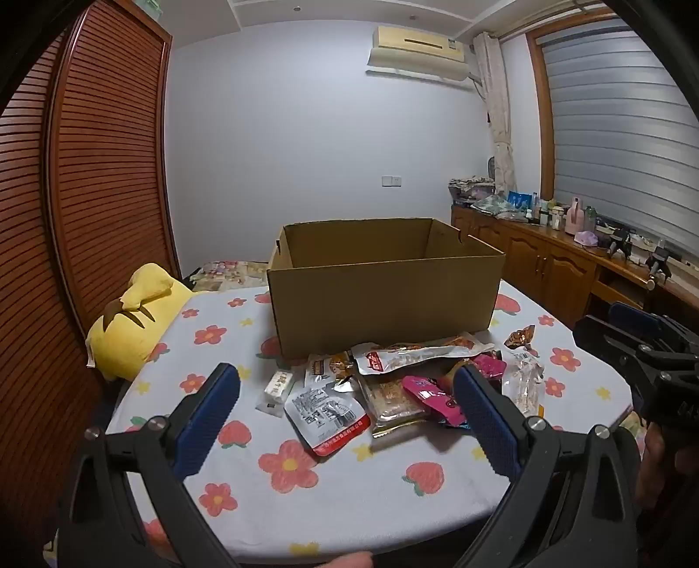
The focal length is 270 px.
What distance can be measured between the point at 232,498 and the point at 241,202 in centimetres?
217.3

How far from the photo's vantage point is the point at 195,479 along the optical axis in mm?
165

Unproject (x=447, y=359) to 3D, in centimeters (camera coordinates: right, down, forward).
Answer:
(12.2, 8.6, 30.6)

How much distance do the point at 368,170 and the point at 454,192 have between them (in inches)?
31.12

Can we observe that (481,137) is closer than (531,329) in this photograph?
No

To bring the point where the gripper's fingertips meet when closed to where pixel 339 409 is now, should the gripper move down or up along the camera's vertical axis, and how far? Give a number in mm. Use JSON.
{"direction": "down", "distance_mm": 79}

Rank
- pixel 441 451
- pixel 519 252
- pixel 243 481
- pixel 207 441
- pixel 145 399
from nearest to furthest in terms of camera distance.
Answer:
pixel 207 441 → pixel 243 481 → pixel 441 451 → pixel 145 399 → pixel 519 252

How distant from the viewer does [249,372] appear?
1.000 feet

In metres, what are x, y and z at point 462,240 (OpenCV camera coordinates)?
(0.194, -0.084, 0.420)

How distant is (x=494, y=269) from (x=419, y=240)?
23.1 cm

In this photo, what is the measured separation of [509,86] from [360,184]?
166.2cm

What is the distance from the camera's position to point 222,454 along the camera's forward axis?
0.196 metres

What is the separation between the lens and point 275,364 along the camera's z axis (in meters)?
0.321

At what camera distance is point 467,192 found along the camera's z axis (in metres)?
1.966

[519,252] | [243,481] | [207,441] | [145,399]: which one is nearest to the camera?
[207,441]

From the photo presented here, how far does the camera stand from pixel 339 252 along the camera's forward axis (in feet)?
1.693

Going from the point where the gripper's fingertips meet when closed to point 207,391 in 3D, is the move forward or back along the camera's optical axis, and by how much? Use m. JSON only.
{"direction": "back", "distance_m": 0.049}

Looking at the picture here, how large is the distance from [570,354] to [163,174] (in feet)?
5.129

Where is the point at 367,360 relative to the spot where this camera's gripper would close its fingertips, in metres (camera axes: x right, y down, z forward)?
(0.021, 0.040, 0.148)

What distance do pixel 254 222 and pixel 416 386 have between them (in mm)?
2115

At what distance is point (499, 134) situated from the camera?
5.485 feet

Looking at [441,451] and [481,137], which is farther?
[481,137]

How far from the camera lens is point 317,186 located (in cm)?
204.1

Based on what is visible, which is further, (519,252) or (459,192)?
(459,192)

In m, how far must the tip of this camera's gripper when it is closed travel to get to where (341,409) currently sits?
0.135

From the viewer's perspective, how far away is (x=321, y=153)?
1.929 meters

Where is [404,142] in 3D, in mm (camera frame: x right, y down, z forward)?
(477, -1241, 1978)
